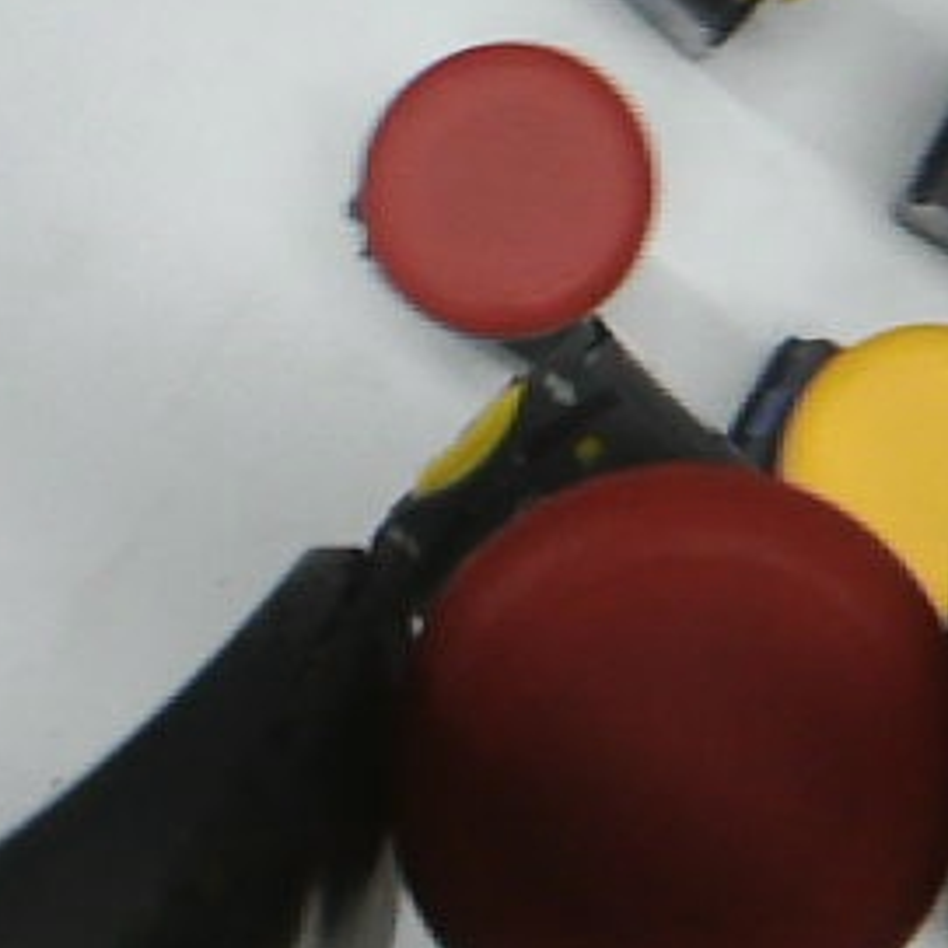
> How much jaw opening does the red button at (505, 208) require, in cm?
about 3.7cm
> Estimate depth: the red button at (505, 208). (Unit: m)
about 0.218m
